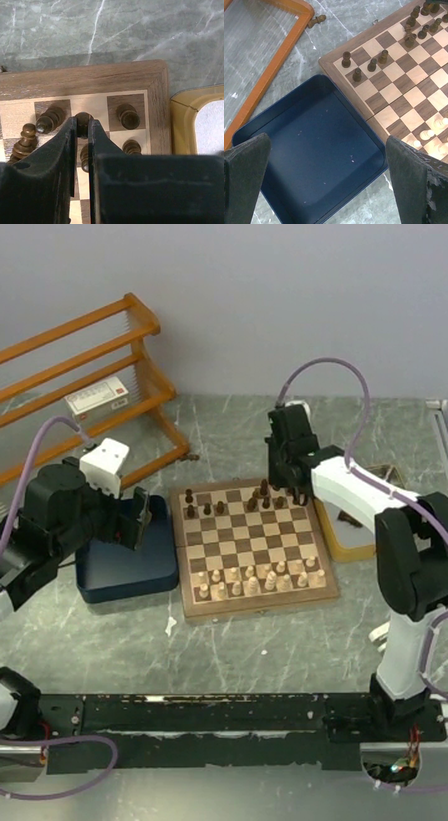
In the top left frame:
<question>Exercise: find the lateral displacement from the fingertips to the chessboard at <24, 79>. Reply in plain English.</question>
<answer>Should be 5.2cm to the left.</answer>
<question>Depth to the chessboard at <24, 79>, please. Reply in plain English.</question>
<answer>That's 19.1cm.</answer>
